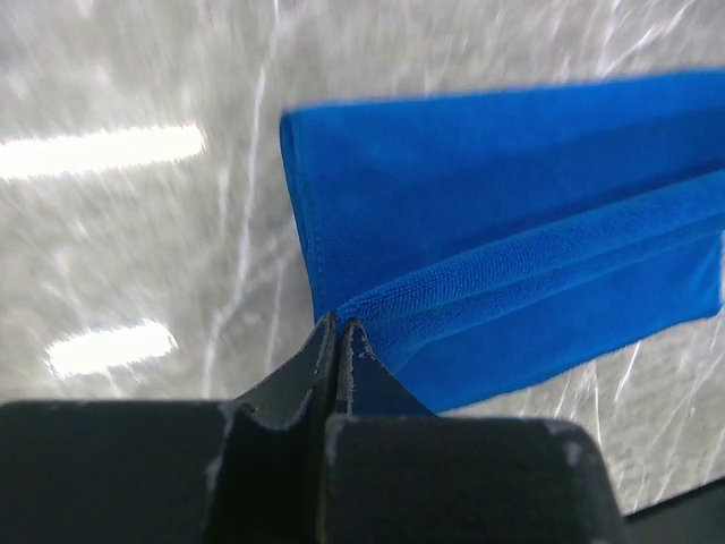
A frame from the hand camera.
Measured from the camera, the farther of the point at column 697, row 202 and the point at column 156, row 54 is the point at column 697, row 202.
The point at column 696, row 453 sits thirty-six centimetres from the camera.
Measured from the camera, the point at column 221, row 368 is twenty-three centimetres away.
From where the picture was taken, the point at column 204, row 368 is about twenty-three centimetres away.
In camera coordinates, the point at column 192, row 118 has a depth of twenty centimetres.
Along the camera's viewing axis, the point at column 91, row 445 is three centimetres out.
